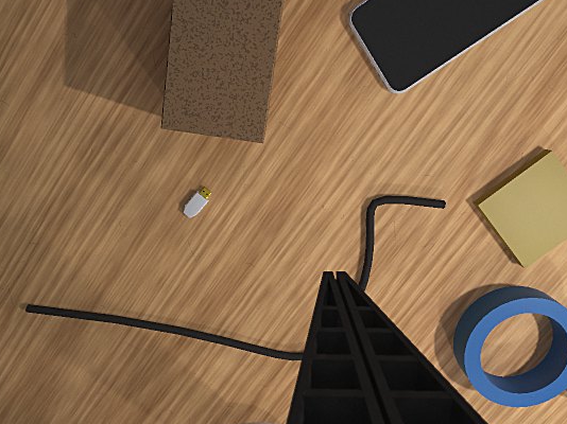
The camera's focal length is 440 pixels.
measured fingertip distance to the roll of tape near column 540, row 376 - 0.381 meters.
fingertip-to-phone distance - 0.300 meters.
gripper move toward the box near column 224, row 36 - 0.049 meters to the left, then 0.090 meters up, then 0.183 meters forward.
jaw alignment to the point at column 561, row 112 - 0.213 meters to the right, then 0.041 meters up.
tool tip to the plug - 0.264 meters.
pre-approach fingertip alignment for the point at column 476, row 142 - 0.146 meters to the right, then 0.017 meters up.
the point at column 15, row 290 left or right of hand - Left.
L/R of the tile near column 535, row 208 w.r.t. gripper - Right.
